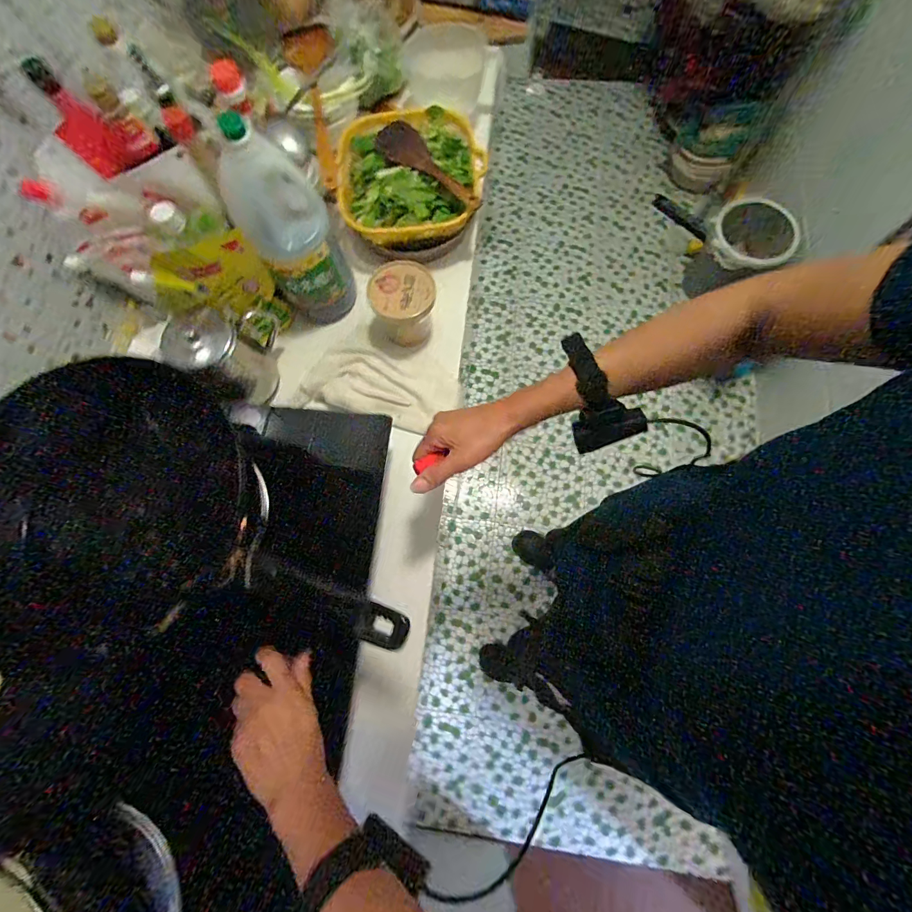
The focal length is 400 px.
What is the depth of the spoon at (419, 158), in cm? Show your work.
Opposite edges: (389, 123), (469, 211)
Physical size across the line of sight ~ 18.8 cm
Apparent size = sqrt((469 - 389)**2 + (211 - 123)**2) = 119 px
Depth = focal length * physical size / apparent size = 400 * 18.8 / 119 = 63.2 cm
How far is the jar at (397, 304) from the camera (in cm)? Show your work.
Opposite edges: (403, 260), (403, 347)
Physical size across the line of sight ~ 13.7 cm
Apparent size = 347 - 260 = 87 px
Depth = focal length * physical size / apparent size = 400 * 13.7 / 87 = 63.0 cm
